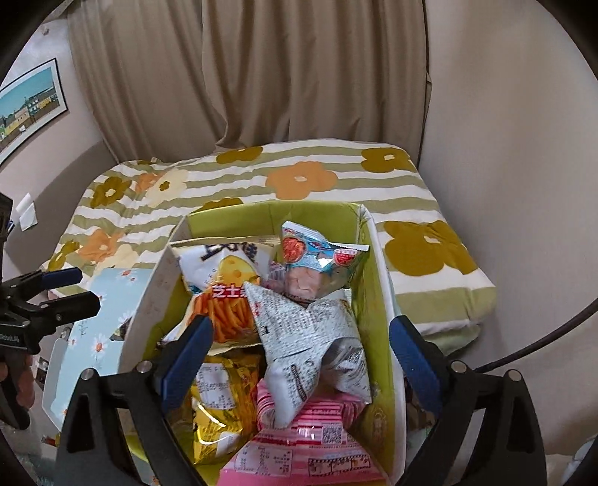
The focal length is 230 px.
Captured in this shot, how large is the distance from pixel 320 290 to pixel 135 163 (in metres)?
1.662

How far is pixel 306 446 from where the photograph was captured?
0.389 ft

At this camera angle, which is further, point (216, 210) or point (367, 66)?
point (367, 66)

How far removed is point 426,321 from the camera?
430mm

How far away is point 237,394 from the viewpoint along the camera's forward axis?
0.562 feet

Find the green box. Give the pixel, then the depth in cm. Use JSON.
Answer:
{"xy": [378, 284], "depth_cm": 20.7}

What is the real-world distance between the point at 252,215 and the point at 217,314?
164 millimetres

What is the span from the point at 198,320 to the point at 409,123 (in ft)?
4.378

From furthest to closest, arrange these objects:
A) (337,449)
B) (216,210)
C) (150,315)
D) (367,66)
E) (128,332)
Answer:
(367,66), (216,210), (150,315), (128,332), (337,449)

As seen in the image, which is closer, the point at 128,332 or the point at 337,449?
the point at 337,449

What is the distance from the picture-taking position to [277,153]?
3.430 feet

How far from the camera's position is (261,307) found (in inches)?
6.59

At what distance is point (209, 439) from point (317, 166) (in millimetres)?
972

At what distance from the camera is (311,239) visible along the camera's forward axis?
27.9 centimetres

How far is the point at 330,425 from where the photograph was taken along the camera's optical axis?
12.9 centimetres

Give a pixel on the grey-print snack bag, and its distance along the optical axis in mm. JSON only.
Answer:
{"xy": [310, 344], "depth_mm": 141}

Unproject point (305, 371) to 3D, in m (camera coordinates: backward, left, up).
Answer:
(-0.135, -0.005, -0.076)

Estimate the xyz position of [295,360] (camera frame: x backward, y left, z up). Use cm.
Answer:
(-14.0, 0.2, -7.0)

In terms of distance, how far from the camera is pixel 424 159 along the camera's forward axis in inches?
41.39
